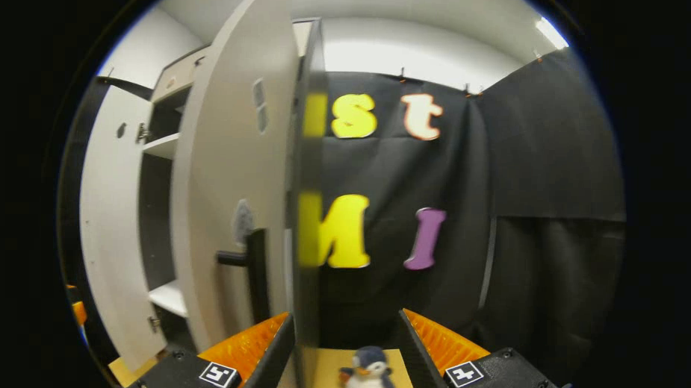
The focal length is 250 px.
Q1. The point at (458, 82) or the point at (204, 262), which one's closer?
A1. It's the point at (204, 262).

Q2. How far off is the point at (176, 304) from whoever took this picture? Roughly is fine.
A2. Close to 44 cm.

Q3. Quick check: how far is the point at (204, 262) from the point at (346, 273)? Roughly is fine.
A3. Around 81 cm.

Q4. From where this photo was taken, how far away is the point at (325, 234)? Roughly is fine.
A4. 86 cm, roughly.

Q5. What distance is the point at (343, 163) from the camera at? Roughly is fine.
A5. The point at (343, 163) sits about 92 cm away.

